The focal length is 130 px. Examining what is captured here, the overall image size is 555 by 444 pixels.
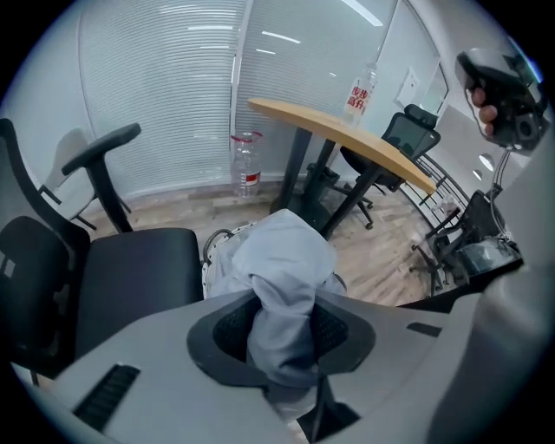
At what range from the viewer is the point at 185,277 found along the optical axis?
262 mm

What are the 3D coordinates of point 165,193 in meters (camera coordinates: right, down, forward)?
(-0.995, -0.264, 0.921)

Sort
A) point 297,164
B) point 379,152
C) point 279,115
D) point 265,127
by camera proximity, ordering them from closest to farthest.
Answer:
point 379,152, point 279,115, point 297,164, point 265,127

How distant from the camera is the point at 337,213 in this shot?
80.4 centimetres

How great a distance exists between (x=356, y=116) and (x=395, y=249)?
145.2 cm

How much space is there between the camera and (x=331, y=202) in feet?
4.396

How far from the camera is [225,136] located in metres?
0.841

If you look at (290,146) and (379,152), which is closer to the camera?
(379,152)

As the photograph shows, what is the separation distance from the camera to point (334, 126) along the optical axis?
10.24 inches

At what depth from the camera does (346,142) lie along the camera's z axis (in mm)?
233

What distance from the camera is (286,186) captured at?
74.9 centimetres

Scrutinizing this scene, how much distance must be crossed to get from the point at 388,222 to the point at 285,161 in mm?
1426

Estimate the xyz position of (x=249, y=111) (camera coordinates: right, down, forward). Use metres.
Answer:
(-0.209, -0.795, 0.746)

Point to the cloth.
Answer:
(283, 260)

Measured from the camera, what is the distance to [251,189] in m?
1.029

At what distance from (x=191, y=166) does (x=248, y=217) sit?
0.645 metres

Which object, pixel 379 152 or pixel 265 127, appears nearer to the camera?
pixel 379 152

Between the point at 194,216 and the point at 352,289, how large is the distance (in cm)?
127.1
